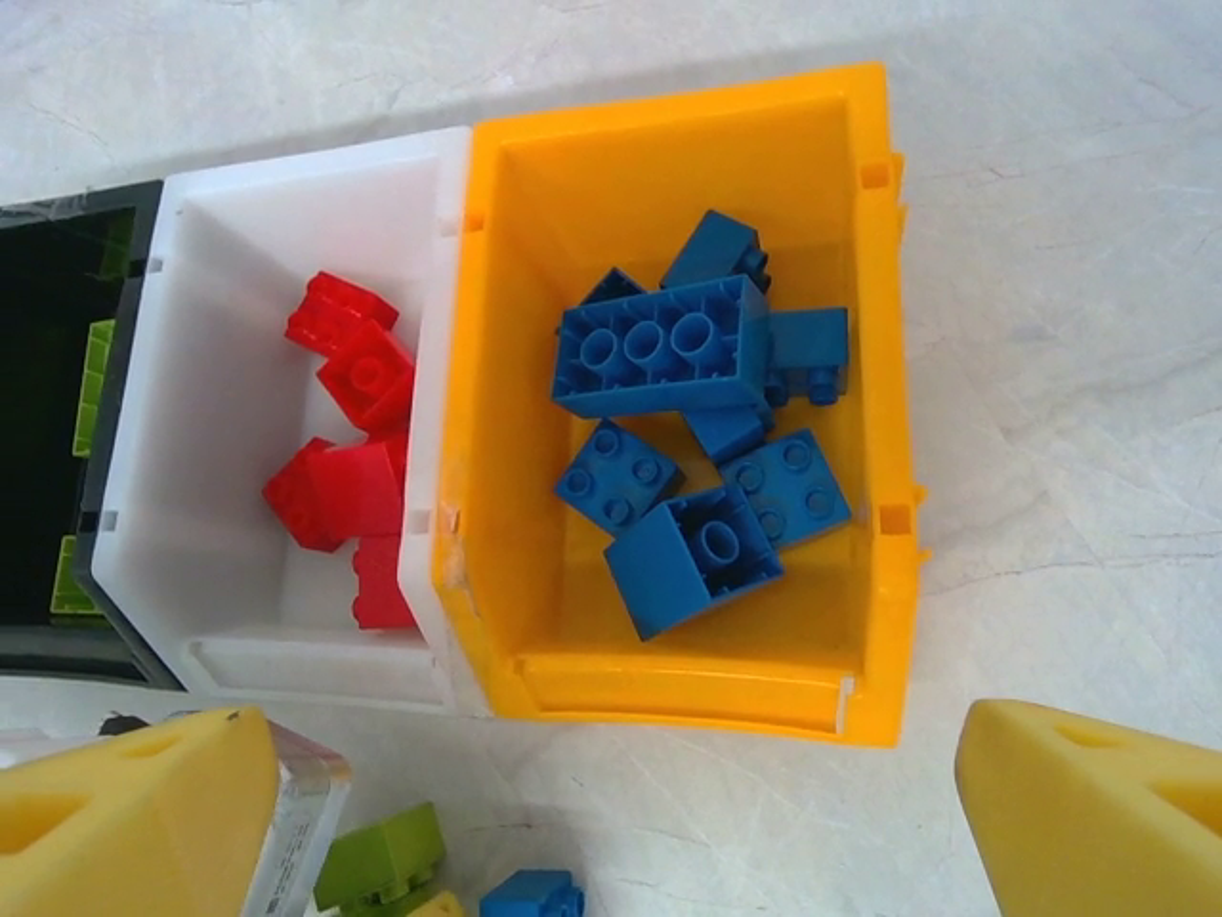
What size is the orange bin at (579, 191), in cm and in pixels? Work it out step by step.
Real size ~ 18.0 cm
Edges: (676, 96), (676, 723)
Size in pixels = 723 - 96 = 627 px
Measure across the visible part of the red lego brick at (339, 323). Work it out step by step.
Real size ~ 3.0 cm
Edges: (325, 353), (358, 287)
Size in pixels = sqrt((358 - 325)**2 + (353 - 287)**2) = 74 px
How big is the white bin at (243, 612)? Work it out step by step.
Real size ~ 18.3 cm
Edges: (279, 158), (283, 697)
Size in pixels = sqrt((283 - 279)**2 + (697 - 158)**2) = 539 px
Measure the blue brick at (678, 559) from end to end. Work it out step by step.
Real size ~ 4.7 cm
Edges: (618, 588), (758, 522)
Size in pixels = sqrt((758 - 618)**2 + (588 - 522)**2) = 155 px
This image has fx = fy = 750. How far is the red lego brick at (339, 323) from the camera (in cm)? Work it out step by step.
Depth = focal length * real size / size in pixels = 750 * 3.0 / 74 = 30.4 cm
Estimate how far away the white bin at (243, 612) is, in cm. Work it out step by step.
Depth = focal length * real size / size in pixels = 750 * 18.3 / 539 = 25.5 cm
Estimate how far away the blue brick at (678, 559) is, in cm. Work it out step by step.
Depth = focal length * real size / size in pixels = 750 * 4.7 / 155 = 22.7 cm
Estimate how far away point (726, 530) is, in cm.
22.3
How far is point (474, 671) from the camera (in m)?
0.219
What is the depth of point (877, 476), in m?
0.175
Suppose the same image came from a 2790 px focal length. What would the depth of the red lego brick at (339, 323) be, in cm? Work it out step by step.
Depth = focal length * real size / size in pixels = 2790 * 3.0 / 74 = 113.1 cm
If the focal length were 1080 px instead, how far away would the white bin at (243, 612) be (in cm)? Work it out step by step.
Depth = focal length * real size / size in pixels = 1080 * 18.3 / 539 = 36.7 cm
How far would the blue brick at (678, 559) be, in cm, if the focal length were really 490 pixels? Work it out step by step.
Depth = focal length * real size / size in pixels = 490 * 4.7 / 155 = 14.9 cm
